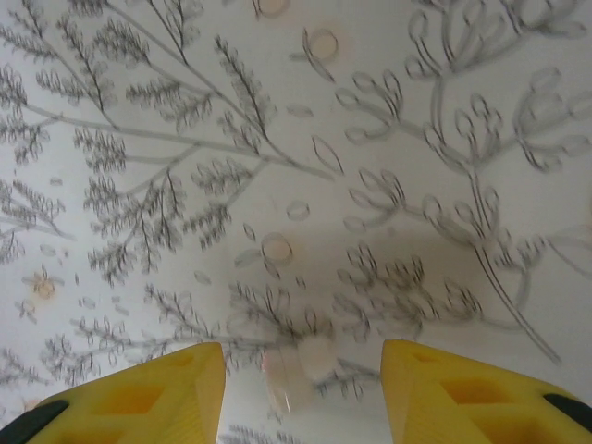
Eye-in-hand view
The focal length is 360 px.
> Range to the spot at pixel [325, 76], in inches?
3.4 in
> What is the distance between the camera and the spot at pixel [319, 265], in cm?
10.3 cm
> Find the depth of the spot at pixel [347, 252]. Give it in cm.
10.0 cm
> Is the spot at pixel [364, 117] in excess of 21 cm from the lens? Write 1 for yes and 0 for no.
0
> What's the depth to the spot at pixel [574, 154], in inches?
3.1 in
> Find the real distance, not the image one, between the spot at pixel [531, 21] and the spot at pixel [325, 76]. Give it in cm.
4.4 cm
